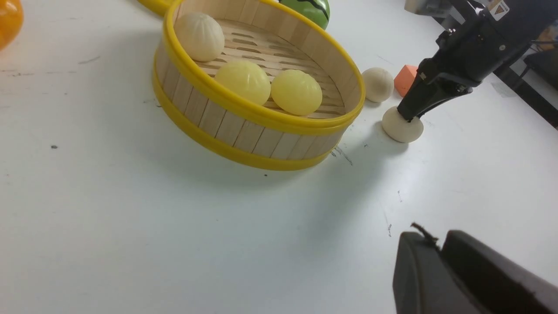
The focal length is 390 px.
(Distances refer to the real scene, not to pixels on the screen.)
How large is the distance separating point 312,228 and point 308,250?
1.01 inches

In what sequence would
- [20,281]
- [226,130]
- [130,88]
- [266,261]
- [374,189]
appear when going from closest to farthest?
[20,281] < [266,261] < [226,130] < [130,88] < [374,189]

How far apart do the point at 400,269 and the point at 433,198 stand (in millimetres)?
387

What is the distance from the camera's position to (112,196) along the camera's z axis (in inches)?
11.82

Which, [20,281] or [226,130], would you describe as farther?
[226,130]

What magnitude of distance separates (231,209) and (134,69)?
183 millimetres

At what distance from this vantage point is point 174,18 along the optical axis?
0.38 meters

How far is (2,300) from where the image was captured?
229 millimetres

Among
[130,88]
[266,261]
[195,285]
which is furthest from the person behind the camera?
[130,88]

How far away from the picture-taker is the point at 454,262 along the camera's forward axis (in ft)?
0.33

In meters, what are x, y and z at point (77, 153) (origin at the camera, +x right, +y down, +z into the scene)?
(-0.161, -0.006, 0.313)

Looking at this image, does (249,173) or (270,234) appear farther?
(249,173)

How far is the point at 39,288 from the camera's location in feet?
0.79

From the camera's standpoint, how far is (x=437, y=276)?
0.300 ft

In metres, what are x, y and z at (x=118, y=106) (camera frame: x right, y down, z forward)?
(-0.149, -0.051, 0.361)

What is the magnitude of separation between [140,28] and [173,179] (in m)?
0.22

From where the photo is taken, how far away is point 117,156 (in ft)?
1.07

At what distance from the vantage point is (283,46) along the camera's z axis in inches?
19.82

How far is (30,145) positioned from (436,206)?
0.41m

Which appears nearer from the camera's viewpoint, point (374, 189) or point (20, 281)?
point (20, 281)

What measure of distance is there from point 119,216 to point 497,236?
42.2cm

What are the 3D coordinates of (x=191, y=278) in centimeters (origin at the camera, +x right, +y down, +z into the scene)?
(-6.4, 8.4, 28.3)

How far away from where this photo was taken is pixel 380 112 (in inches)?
21.79
